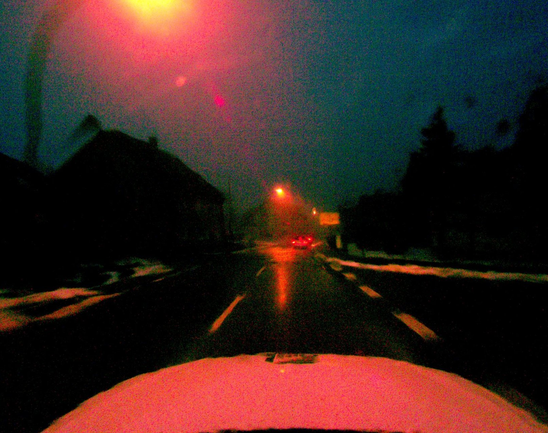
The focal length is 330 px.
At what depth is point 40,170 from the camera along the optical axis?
8277 mm

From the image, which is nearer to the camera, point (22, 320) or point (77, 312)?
point (22, 320)

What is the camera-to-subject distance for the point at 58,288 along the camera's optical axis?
7949mm

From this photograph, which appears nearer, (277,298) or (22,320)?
(22,320)

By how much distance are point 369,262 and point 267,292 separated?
332 inches

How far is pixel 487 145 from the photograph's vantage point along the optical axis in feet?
64.2

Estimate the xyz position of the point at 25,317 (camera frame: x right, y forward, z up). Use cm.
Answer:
(-393, 528, -159)

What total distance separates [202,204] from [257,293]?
27.0 m

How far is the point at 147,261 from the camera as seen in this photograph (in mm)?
15313

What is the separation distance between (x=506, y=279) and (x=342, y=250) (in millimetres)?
13819

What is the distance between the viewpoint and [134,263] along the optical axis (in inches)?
576

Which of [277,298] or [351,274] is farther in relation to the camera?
[351,274]

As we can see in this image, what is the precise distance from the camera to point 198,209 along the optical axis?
31579 millimetres

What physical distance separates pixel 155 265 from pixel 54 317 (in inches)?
337

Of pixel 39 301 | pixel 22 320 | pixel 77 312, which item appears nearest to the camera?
pixel 22 320

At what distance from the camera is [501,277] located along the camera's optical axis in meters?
10.3

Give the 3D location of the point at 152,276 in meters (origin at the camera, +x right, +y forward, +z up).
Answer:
(-4.36, 11.96, -2.18)

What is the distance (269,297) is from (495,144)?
1909 cm

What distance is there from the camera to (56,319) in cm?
612

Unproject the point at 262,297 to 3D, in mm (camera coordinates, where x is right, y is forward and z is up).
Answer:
(-268, 7648, -1900)

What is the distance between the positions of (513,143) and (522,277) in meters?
13.1

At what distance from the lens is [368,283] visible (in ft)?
29.6

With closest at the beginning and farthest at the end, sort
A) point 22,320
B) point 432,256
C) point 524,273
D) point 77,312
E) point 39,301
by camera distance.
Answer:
point 22,320 → point 77,312 → point 39,301 → point 524,273 → point 432,256
